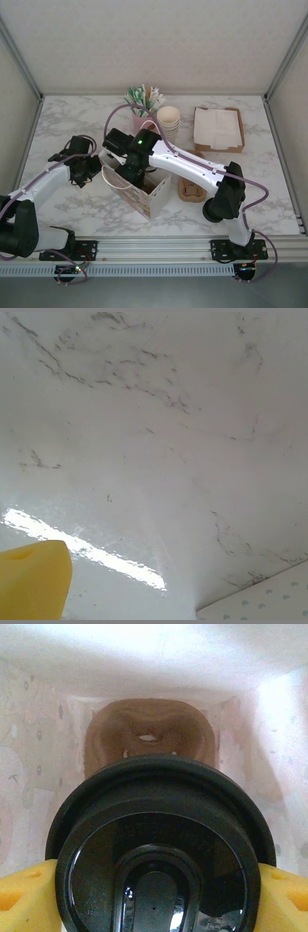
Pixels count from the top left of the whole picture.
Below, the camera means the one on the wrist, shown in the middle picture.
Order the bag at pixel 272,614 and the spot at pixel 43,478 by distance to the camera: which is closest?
the spot at pixel 43,478
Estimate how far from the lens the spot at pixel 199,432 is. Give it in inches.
5.4 inches
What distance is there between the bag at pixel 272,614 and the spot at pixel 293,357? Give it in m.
0.128 meters
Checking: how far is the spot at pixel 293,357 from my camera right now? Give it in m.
0.135 meters
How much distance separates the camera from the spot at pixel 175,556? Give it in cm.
15.5 centimeters
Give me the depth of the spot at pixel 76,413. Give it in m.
0.125 meters
